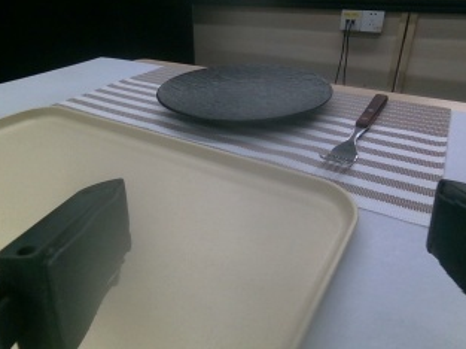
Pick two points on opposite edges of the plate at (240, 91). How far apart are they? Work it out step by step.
True span ≈ 20.1 cm
Edges: (158, 93), (331, 93)
Apparent span = 331 - 158 = 173 px
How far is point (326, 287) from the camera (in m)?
0.154
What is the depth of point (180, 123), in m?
0.354
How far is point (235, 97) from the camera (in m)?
0.400
